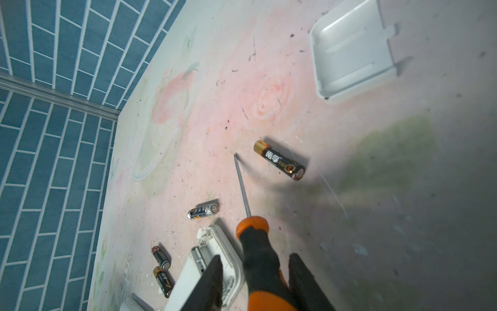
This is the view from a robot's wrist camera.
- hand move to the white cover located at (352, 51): 63 mm right, 96 mm up, 62 mm forward
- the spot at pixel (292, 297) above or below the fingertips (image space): below
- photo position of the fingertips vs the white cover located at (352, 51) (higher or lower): lower
